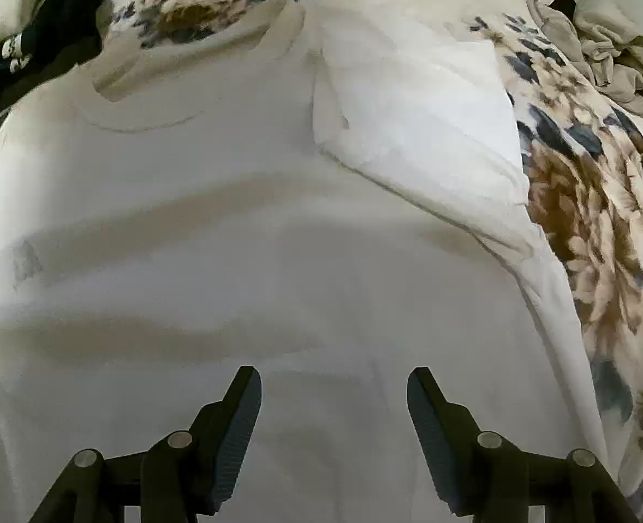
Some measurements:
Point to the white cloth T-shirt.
column 238, row 256
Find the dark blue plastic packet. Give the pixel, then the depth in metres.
no dark blue plastic packet in view
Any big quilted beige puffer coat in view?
no
